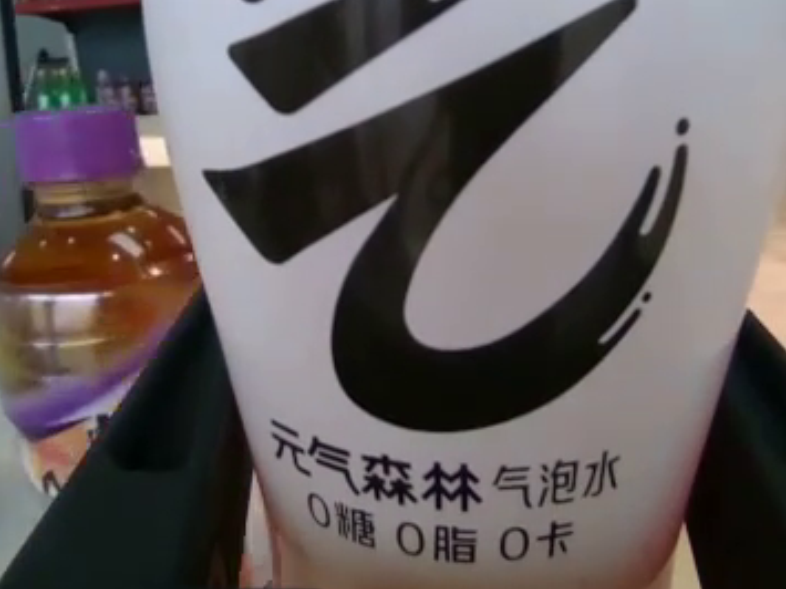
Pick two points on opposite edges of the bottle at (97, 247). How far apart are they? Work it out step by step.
Real size ≈ 9.5 cm
Opposite edges: (46, 490), (125, 115)
Size in pixels = √((125 − 46)² + (490 − 115)²) = 383 px
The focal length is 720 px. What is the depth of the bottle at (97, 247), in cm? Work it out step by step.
Distance from the camera = focal length × real size / size in pixels = 720 × 9.5 / 383 = 17.9 cm
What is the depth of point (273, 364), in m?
0.074
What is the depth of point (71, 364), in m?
0.164
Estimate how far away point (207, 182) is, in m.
0.068
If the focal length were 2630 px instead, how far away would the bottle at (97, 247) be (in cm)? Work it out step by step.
Distance from the camera = focal length × real size / size in pixels = 2630 × 9.5 / 383 = 65.2 cm
